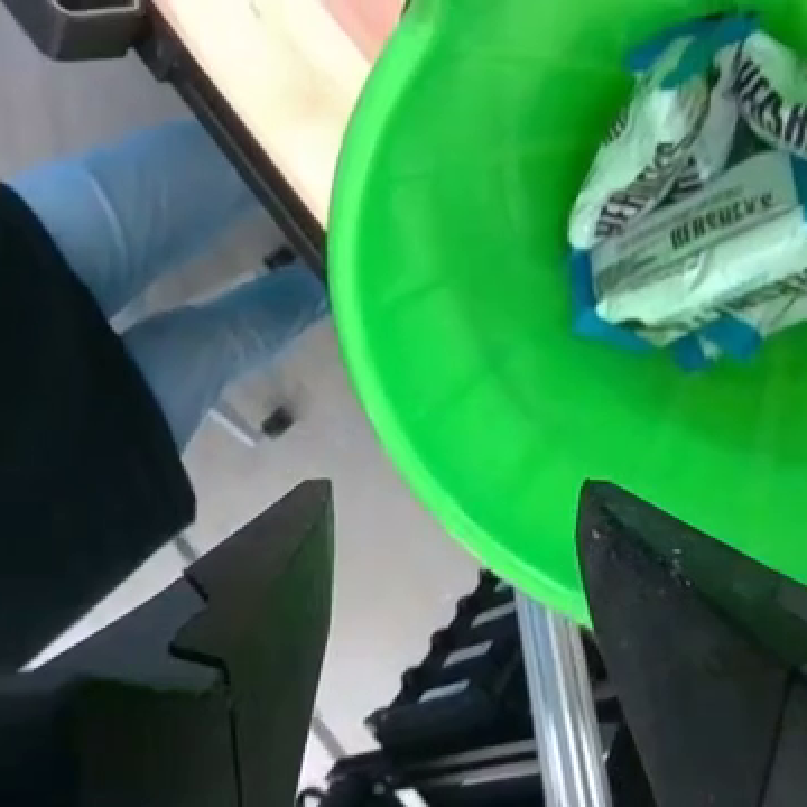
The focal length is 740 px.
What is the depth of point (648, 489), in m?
0.224
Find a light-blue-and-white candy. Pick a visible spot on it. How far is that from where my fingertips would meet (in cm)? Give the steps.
Where the fingertips would meet: at (477, 525), depth: about 10.9 cm
Light-blue-and-white candy: at (770, 189), depth: about 20.7 cm
Ahead = object depth - fingertip depth = 20.7 - 10.9 = 9.8 cm
Right of the fingertips: about 9.3 cm
Down from the fingertips: about -7.8 cm
Straight-line distance = sqrt(ahead^2 + right^2 + down^2) = sqrt(9.8^2 + 9.3^2 + (-7.8)^2) = 15.6 cm
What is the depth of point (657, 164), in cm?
21.5
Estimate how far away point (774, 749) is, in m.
0.061
